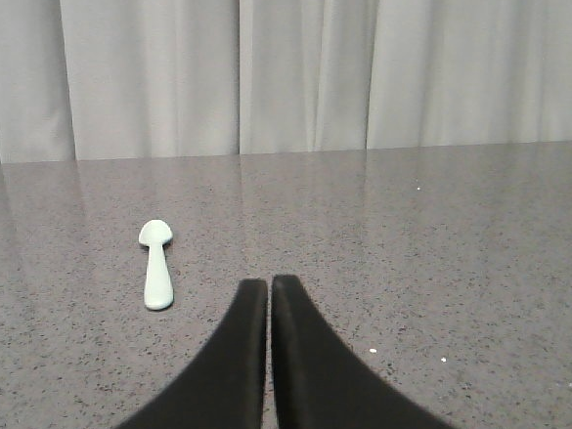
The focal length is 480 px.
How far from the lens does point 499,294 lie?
0.39 metres

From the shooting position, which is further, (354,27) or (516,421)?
(354,27)

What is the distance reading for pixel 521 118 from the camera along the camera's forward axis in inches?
35.68

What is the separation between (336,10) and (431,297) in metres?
0.55

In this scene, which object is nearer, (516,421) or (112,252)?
(516,421)

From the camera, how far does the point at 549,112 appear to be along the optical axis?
91.6 centimetres

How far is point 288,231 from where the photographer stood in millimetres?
514

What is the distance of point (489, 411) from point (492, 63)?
73.1 centimetres

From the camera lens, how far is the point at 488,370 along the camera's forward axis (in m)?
0.31

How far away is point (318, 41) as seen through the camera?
795 millimetres

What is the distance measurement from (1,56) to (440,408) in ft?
2.49

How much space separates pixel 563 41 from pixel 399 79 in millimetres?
313

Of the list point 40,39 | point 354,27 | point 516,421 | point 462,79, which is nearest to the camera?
point 516,421

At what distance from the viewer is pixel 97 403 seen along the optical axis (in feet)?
0.92

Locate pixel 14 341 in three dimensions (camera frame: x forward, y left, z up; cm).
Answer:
(33.1, 18.5, -8.6)

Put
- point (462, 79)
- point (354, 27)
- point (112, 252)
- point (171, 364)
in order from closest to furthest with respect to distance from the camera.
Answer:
point (171, 364), point (112, 252), point (354, 27), point (462, 79)

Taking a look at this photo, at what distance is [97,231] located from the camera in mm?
511

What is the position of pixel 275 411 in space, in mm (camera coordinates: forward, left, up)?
(275, 6, -108)

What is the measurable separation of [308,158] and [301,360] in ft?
2.39

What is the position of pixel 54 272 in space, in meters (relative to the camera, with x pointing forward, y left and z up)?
(0.425, 0.204, -0.051)

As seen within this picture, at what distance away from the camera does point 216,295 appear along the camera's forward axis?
0.39 meters

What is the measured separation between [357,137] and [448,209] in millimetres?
322

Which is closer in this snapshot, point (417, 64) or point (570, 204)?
point (570, 204)
